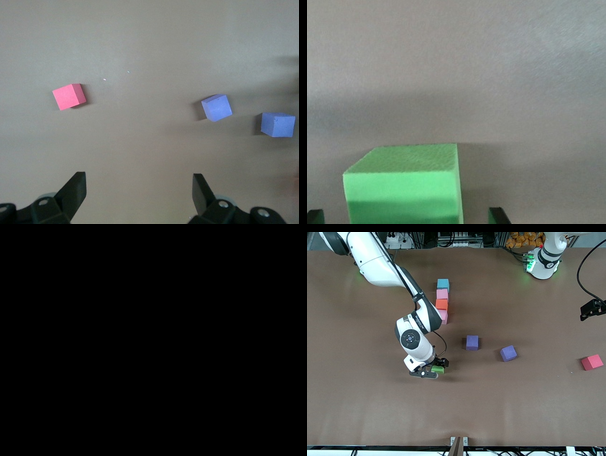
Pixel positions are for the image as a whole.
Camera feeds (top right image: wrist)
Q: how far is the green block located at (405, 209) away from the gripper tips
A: Roughly 0.029 meters
